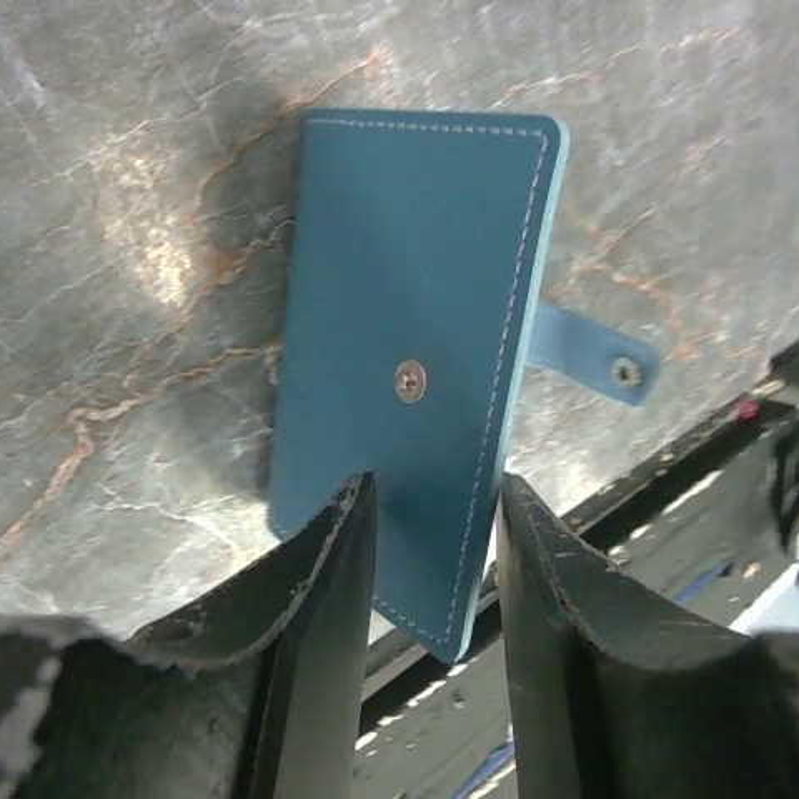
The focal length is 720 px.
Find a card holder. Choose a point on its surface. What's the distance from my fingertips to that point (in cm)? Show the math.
Where the fingertips would meet: at (434, 492), depth ~ 14.9 cm
Card holder: at (418, 300), depth ~ 14.5 cm
Forward = object depth - fingertip depth = 14.5 - 14.9 = -0.4 cm
Right of the fingertips ~ -0.3 cm
Down from the fingertips ~ -3.9 cm
Distance = sqrt(forward**2 + right**2 + down**2) = sqrt((-0.4)**2 + (-0.3)**2 + (-3.9)**2) = 3.9 cm
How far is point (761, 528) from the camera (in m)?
0.402
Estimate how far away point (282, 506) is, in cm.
18.9
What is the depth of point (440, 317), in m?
0.141
